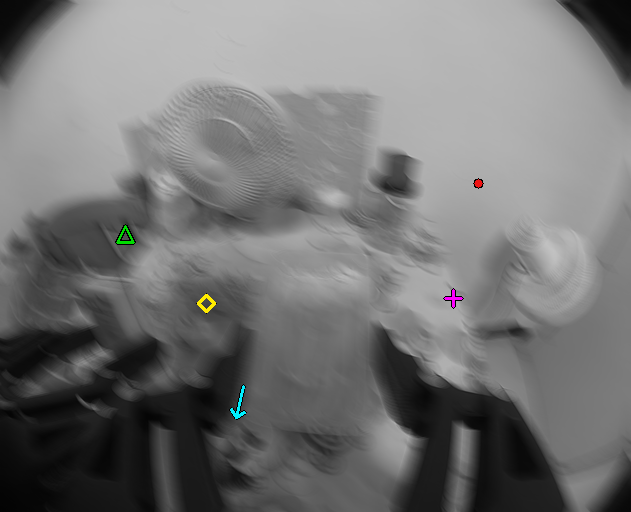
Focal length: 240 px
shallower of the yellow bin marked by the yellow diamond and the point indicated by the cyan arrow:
The point indicated by the cyan arrow
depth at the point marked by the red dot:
476 mm
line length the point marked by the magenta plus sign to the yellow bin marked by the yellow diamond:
410 mm
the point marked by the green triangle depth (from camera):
604 mm
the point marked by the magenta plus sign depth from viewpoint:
379 mm
